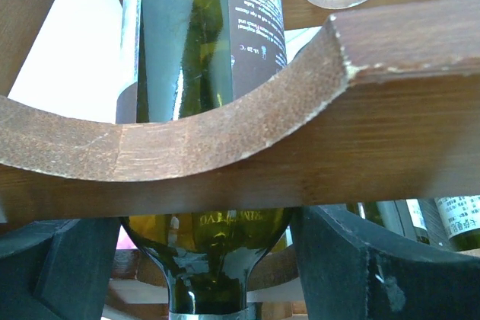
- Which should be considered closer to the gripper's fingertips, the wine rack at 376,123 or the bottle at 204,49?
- The bottle.
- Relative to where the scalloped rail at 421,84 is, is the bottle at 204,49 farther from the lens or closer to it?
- Farther.
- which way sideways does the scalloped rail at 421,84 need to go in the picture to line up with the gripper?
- Left.
